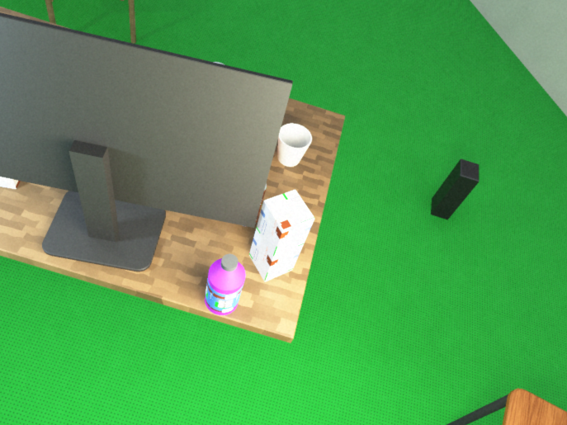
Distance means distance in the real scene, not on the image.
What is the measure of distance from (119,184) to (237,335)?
1.104 m

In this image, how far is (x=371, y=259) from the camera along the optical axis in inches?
87.02

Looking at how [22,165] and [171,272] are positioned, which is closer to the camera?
[22,165]

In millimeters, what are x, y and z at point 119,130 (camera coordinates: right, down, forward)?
(-266, -132, 814)

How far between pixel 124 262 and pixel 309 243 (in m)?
0.405

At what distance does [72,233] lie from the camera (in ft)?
3.420

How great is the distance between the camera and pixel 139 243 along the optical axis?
3.472ft

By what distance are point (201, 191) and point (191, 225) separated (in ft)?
0.709

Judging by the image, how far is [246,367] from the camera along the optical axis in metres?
1.835

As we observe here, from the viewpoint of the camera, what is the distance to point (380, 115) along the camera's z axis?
2.766m

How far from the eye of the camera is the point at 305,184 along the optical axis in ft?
4.102

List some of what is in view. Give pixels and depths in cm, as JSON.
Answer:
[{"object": "box", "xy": [280, 234], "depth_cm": 92.4}, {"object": "monitor", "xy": [113, 132], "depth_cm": 81.9}, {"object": "bottle", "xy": [224, 285], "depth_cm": 91.7}, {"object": "cup", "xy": [294, 139], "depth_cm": 127.9}]

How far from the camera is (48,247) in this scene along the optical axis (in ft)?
3.330

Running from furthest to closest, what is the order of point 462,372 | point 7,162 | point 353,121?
1. point 353,121
2. point 462,372
3. point 7,162

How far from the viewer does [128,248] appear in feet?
3.434

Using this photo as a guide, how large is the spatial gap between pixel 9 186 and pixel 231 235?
485 mm

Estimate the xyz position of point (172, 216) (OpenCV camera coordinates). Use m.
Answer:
(-0.247, 0.009, 1.123)

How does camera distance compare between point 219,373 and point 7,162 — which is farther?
point 219,373
